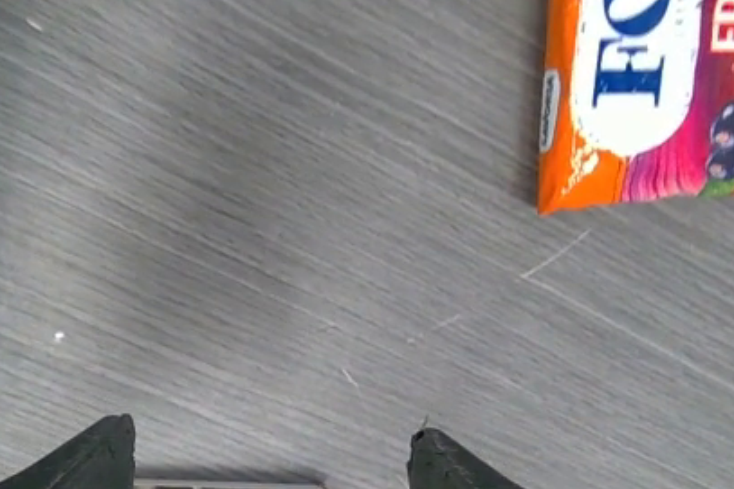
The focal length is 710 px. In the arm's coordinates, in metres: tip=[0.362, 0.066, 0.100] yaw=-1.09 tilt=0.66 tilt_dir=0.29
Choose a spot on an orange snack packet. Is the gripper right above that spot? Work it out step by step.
Orange snack packet: at (702, 53)
Where the gripper would land: (236, 347)
Offset right in the image: about 0.132 m
Offset up in the image: about 0.090 m
Image right, in the arm's axes = (cos(yaw), sin(yaw)) = (cos(-1.09), sin(-1.09)) = (0.462, -0.887)
Image up, in the arm's axes = (-sin(yaw), cos(yaw)) = (0.887, 0.462)
Move = offset right * image right + offset up * image up = 0.132 * (0.462, -0.887) + 0.090 * (0.887, 0.462) = (0.141, -0.076) m
New position = tip + move = (0.362, 0.066) + (0.141, -0.076) = (0.503, -0.010) m
Length of the move = sqrt(0.141^2 + (-0.076)^2) = 0.160 m
Lined up (within 0.02 m)? 0.160 >= 0.02, so no
